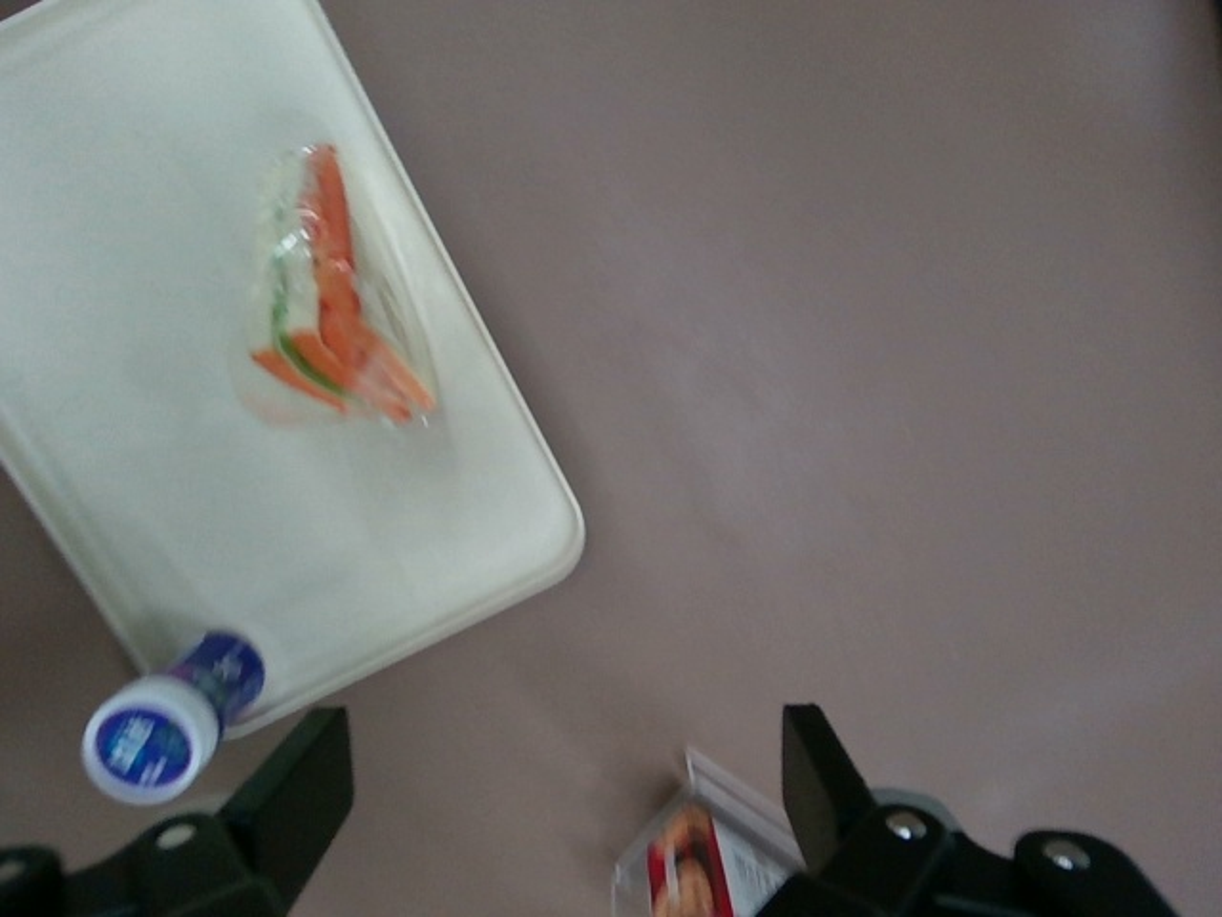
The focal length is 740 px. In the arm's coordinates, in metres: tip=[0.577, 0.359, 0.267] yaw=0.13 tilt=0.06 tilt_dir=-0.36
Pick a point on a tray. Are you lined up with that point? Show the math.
Tray: at (134, 344)
Spot straight below the gripper: (579, 478)
Offset right in the picture ≈ -0.239 m
Offset up in the picture ≈ 0.082 m
Picture right, in the arm's axes = (cos(yaw), sin(yaw)) = (cos(0.13), sin(0.13)) = (0.992, 0.130)
Picture up, in the arm's axes = (-sin(yaw), cos(yaw)) = (-0.130, 0.992)
Move = offset right × picture right + offset up × picture up = -0.239 × (0.992, 0.130) + 0.082 × (-0.130, 0.992) = (-0.248, 0.050) m
Goal = tip + move = (0.577, 0.359) + (-0.248, 0.050) = (0.329, 0.409) m
Distance to move = √((-0.248)² + 0.050²) = 0.253 m
Lined up (within 0.02 m)? 0.253 ≥ 0.02, so no
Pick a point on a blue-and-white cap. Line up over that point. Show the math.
Blue-and-white cap: at (163, 717)
Spot straight below the gripper: (579, 478)
Offset right in the picture ≈ -0.200 m
Offset up in the picture ≈ -0.095 m
Picture right, in the arm's axes = (cos(yaw), sin(yaw)) = (cos(0.13), sin(0.13)) = (0.992, 0.130)
Picture up, in the arm's axes = (-sin(yaw), cos(yaw)) = (-0.130, 0.992)
Move = offset right × picture right + offset up × picture up = -0.200 × (0.992, 0.130) + (-0.095) × (-0.130, 0.992) = (-0.186, -0.120) m
Goal = tip + move = (0.577, 0.359) + (-0.186, -0.120) = (0.391, 0.239) m
Distance to move = √((-0.186)² + (-0.120)²) = 0.221 m
Lined up already (within 0.02 m)? 0.221 ≥ 0.02, so no
